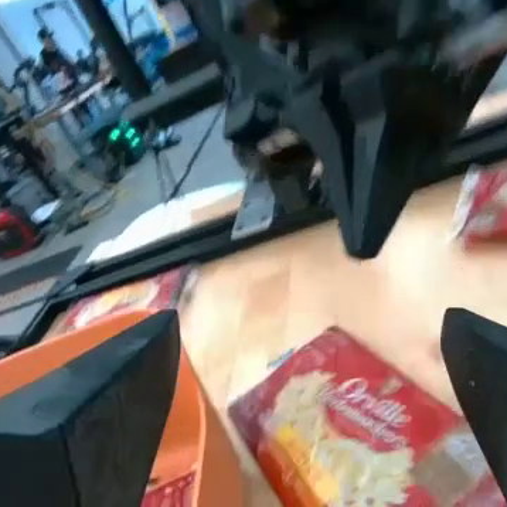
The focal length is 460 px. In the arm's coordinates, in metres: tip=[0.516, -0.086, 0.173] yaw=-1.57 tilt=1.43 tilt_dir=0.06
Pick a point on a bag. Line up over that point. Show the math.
Bag: at (363, 421)
Going straight down, the gripper lands: below the picture
Error right in the picture ≈ -0.024 m
Error up in the picture ≈ 0.114 m
Picture right, in the arm's axes = (cos(yaw), sin(yaw)) = (cos(-1.57), sin(-1.57)) = (0.001, -1.000)
Picture up, in the arm's axes = (-sin(yaw), cos(yaw)) = (1.000, 0.001)
Move = error right × picture right + error up × picture up = -0.024 × (0.001, -1.000) + 0.114 × (1.000, 0.001) = (0.114, 0.024) m
New position = tip + move = (0.516, -0.086) + (0.114, 0.024) = (0.630, -0.062) m
Length of the move = √(0.114² + 0.024²) = 0.116 m
Lined up already (within 0.02 m)? 0.116 ≥ 0.02, so no
